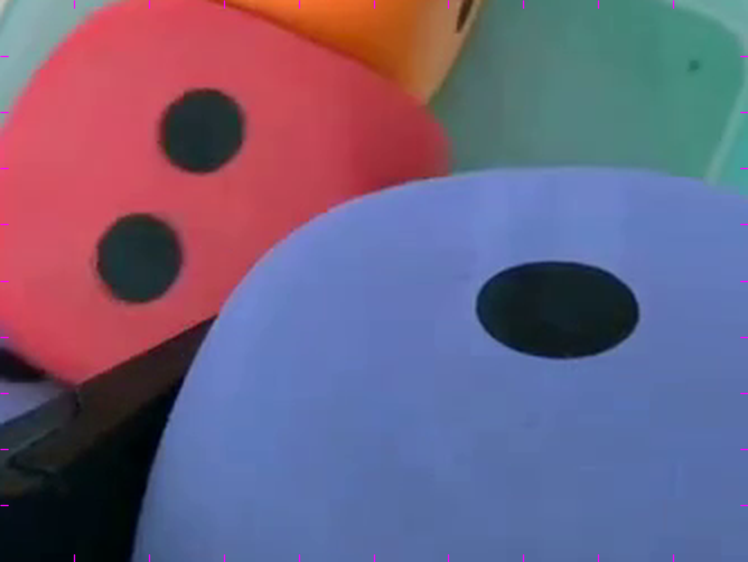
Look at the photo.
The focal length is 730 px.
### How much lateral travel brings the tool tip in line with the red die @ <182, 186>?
Left: 68 mm

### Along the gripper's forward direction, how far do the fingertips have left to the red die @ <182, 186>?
Roughly 37 mm

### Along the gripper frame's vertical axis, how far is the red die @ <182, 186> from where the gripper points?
Up: 8 mm

